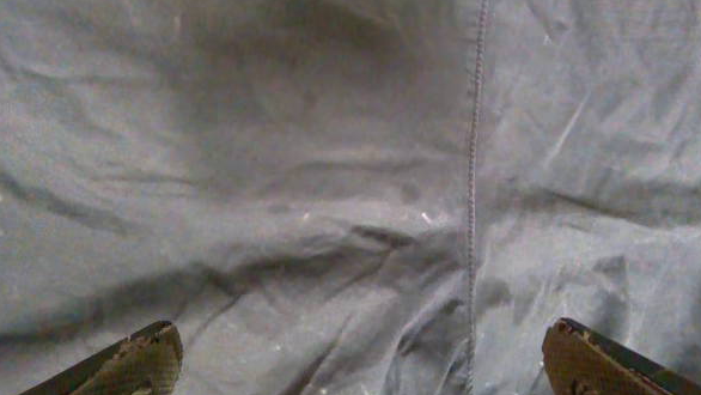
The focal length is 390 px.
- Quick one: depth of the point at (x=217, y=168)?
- Roughly 215 mm.
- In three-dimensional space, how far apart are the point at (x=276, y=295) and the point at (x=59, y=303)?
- Roughly 112 mm in a straight line.
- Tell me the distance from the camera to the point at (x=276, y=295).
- Looks like 225 mm.
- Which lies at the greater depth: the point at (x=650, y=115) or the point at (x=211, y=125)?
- The more distant is the point at (x=650, y=115).
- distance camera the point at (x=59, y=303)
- It's about 207 mm away.
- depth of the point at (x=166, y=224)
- It's about 212 mm away.
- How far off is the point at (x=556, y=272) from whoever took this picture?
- 251 mm.
